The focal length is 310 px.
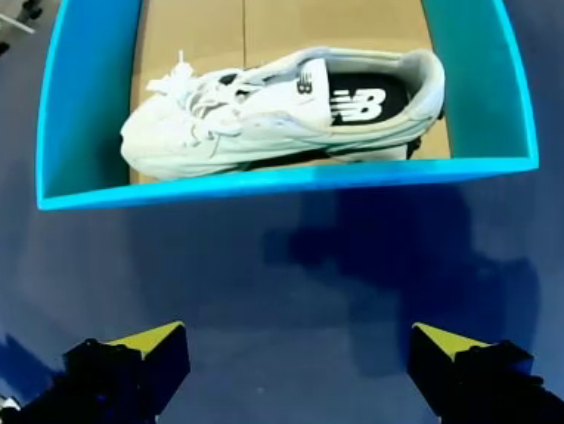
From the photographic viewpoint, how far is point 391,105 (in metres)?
0.24

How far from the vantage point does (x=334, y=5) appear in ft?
0.96

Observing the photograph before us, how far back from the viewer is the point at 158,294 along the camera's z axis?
335mm

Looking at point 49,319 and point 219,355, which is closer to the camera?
point 219,355

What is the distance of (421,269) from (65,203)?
1.089 feet

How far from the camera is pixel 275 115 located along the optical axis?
192mm

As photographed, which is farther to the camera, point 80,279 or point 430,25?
point 80,279

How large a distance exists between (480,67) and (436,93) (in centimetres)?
7.8

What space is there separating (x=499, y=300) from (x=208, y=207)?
0.35 meters

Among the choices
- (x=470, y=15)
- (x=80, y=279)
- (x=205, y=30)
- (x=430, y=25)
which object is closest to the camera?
(x=470, y=15)

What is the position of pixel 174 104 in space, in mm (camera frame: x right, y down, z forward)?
(-89, -89, 236)

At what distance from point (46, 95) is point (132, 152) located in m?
0.10

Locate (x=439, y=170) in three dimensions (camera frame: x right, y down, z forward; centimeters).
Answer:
(9.0, -2.4, 16.1)

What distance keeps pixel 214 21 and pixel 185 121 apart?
171 millimetres

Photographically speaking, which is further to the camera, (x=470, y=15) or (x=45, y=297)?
(x=45, y=297)

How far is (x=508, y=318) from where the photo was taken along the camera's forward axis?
0.28 meters

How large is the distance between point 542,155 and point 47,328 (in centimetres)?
73.9

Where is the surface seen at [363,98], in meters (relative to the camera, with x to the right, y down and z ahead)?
(0.070, -0.099, 0.251)

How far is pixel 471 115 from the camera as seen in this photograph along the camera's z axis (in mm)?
231

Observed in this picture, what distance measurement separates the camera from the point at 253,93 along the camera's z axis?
21.8 cm

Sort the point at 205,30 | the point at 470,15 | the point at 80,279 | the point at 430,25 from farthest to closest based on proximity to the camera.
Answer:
the point at 80,279 → the point at 205,30 → the point at 430,25 → the point at 470,15

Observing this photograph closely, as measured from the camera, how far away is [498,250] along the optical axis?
0.28 meters

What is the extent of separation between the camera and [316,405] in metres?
0.32
